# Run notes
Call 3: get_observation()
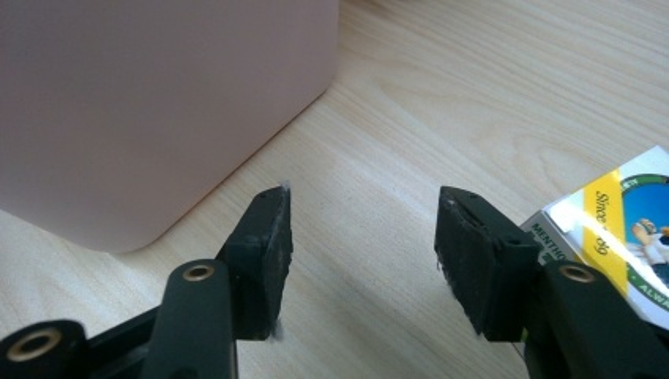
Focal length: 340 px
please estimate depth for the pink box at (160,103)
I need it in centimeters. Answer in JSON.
{"answer_cm": 10.7}
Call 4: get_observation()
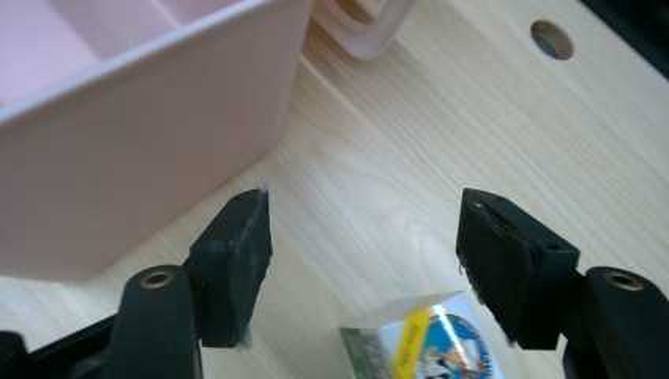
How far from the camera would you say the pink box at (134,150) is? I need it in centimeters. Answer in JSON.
{"answer_cm": 11.5}
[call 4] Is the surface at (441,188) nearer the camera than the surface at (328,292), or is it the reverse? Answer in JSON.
{"answer": "surface at (328,292)"}
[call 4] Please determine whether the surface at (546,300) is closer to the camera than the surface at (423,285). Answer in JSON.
{"answer": true}
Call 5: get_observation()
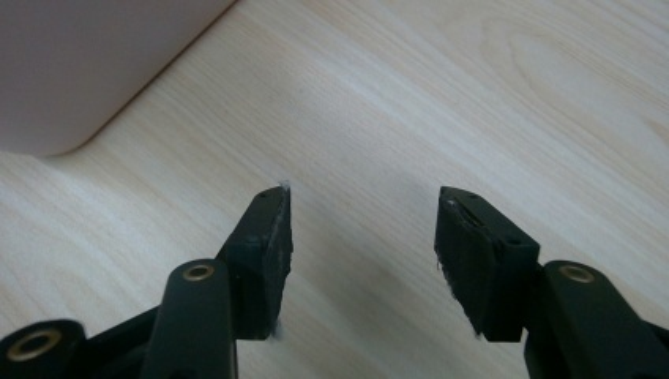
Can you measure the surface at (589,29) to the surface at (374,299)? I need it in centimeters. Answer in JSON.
{"answer_cm": 16.0}
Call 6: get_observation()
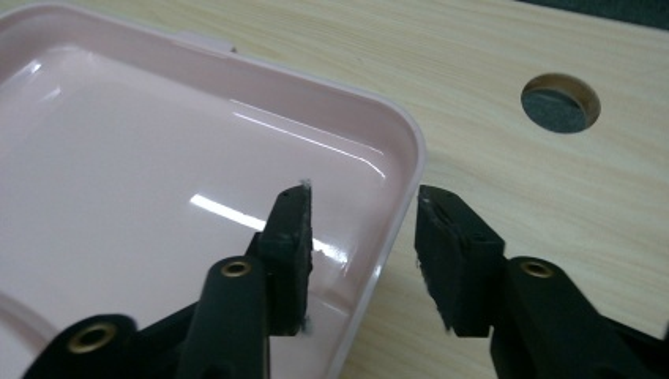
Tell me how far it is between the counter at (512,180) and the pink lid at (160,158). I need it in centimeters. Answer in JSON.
{"answer_cm": 22.4}
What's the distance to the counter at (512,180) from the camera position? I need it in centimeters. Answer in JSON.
{"answer_cm": 21.5}
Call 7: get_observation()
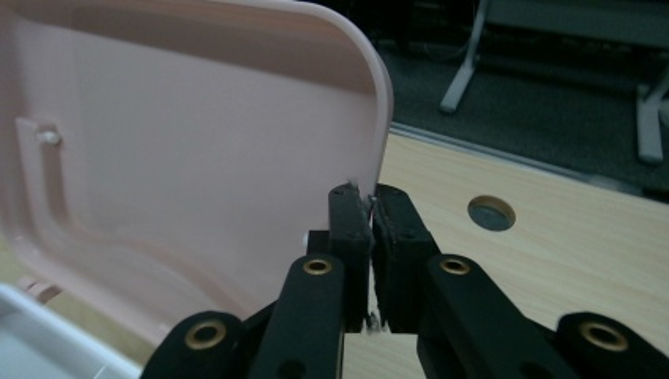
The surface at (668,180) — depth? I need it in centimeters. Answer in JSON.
{"answer_cm": 122.4}
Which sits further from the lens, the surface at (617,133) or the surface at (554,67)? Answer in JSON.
{"answer": "surface at (554,67)"}
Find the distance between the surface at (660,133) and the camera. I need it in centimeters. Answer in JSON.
{"answer_cm": 135.8}
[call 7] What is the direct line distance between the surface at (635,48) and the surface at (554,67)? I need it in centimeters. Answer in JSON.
{"answer_cm": 44.0}
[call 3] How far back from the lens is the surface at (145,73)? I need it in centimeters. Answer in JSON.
{"answer_cm": 9.7}
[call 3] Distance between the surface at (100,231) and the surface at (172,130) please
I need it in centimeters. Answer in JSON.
{"answer_cm": 4.5}
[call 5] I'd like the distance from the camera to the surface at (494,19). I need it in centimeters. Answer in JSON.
{"answer_cm": 15.8}
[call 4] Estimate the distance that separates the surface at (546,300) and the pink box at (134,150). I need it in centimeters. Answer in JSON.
{"answer_cm": 12.4}
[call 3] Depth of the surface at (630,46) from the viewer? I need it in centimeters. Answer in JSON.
{"answer_cm": 20.8}
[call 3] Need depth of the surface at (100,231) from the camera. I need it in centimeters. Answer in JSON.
{"answer_cm": 12.0}
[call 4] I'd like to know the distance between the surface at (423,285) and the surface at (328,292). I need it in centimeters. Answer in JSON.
{"answer_cm": 6.1}
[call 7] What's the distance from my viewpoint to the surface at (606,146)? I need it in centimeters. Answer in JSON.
{"answer_cm": 135.2}
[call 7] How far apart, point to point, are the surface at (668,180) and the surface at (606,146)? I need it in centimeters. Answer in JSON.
{"answer_cm": 22.3}
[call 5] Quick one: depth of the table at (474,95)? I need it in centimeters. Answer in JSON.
{"answer_cm": 14.7}
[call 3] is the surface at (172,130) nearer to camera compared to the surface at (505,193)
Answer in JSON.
{"answer": true}
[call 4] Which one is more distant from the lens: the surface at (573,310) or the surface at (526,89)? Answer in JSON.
{"answer": "surface at (526,89)"}
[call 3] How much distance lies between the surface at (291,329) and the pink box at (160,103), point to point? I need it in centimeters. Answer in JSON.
{"answer_cm": 9.2}
